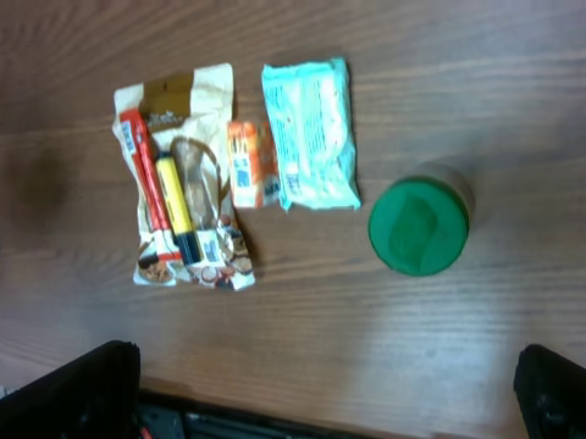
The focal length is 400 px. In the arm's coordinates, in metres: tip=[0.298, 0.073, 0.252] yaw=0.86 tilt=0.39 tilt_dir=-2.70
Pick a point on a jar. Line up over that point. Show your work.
Jar: at (419, 226)
Where the gripper would land: (427, 203)
Offset right in the picture ≈ -0.004 m
Offset up in the picture ≈ -0.015 m
Picture right, in the arm's axes = (cos(yaw), sin(yaw)) = (cos(0.86), sin(0.86)) = (0.652, 0.758)
Picture up, in the arm's axes = (-sin(yaw), cos(yaw)) = (-0.758, 0.652)
Move = offset right × picture right + offset up × picture up = -0.004 × (0.652, 0.758) + (-0.015) × (-0.758, 0.652) = (0.009, -0.013) m
New position = tip + move = (0.298, 0.073) + (0.009, -0.013) = (0.307, 0.060) m
Distance to move = √(0.009² + (-0.013)²) = 0.016 m
Lined up to begin with (within 0.02 m)? 0.016 < 0.02, so yes
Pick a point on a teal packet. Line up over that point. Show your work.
Teal packet: at (310, 134)
Where the gripper would land: (427, 203)
Offset right in the picture ≈ -0.106 m
Offset up in the picture ≈ 0.036 m
Picture right, in the arm's axes = (cos(yaw), sin(yaw)) = (cos(0.86), sin(0.86)) = (0.652, 0.758)
Picture up, in the arm's axes = (-sin(yaw), cos(yaw)) = (-0.758, 0.652)
Move = offset right × picture right + offset up × picture up = -0.106 × (0.652, 0.758) + 0.036 × (-0.758, 0.652) = (-0.096, -0.057) m
New position = tip + move = (0.298, 0.073) + (-0.096, -0.057) = (0.202, 0.016) m
Distance to move = √((-0.096)² + (-0.057)²) = 0.112 m
Lined up to begin with (within 0.02 m)? 0.112 ≥ 0.02, so no
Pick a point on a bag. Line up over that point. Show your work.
Bag: at (180, 183)
Where the gripper would land: (427, 203)
Offset right in the picture ≈ -0.248 m
Offset up in the picture ≈ -0.014 m (measured parallel to the ground, though from here the point appears above the landing spot)
Picture right, in the arm's axes = (cos(yaw), sin(yaw)) = (cos(0.86), sin(0.86)) = (0.652, 0.758)
Picture up, in the arm's axes = (-sin(yaw), cos(yaw)) = (-0.758, 0.652)
Move = offset right × picture right + offset up × picture up = -0.248 × (0.652, 0.758) + (-0.014) × (-0.758, 0.652) = (-0.151, -0.197) m
New position = tip + move = (0.298, 0.073) + (-0.151, -0.197) = (0.147, -0.124) m
Distance to move = √((-0.151)² + (-0.197)²) = 0.248 m
Lined up to begin with (within 0.02 m)? 0.248 ≥ 0.02, so no
